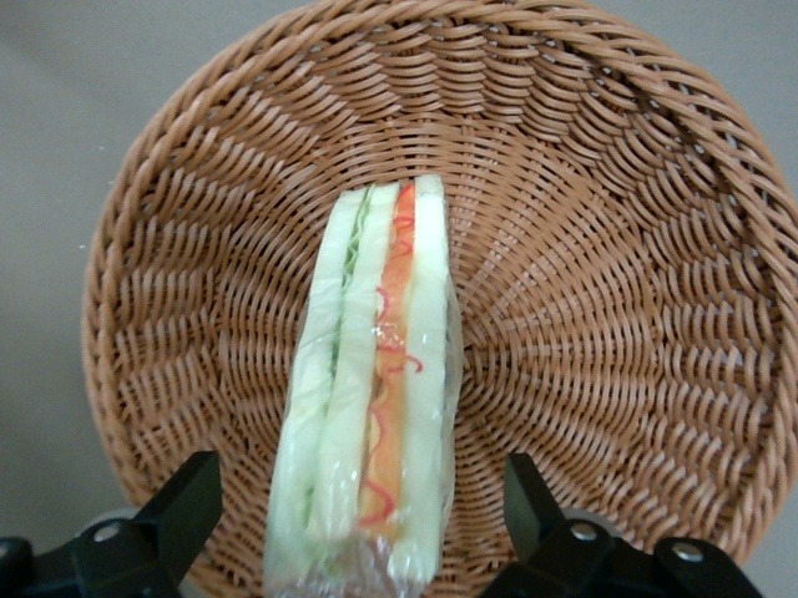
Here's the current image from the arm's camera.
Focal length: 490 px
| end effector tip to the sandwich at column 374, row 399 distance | 2.8 centimetres |
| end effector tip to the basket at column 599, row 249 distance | 13.8 centimetres |
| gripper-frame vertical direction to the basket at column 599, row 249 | up |
